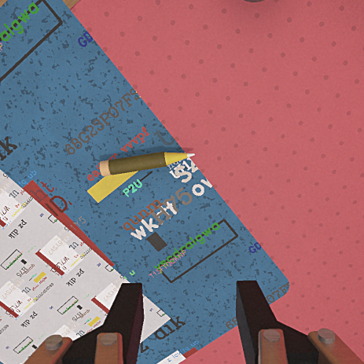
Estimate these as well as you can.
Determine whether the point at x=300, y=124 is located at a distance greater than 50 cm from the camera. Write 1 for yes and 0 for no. 0
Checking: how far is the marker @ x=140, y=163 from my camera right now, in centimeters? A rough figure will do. 39 cm.
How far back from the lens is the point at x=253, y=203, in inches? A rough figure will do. Around 16 in.
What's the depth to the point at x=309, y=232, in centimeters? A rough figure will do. Roughly 42 cm from the viewpoint.
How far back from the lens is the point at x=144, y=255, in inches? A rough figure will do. Depth: 17 in.
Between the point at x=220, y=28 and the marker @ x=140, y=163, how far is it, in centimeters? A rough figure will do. Around 16 cm, point to point.
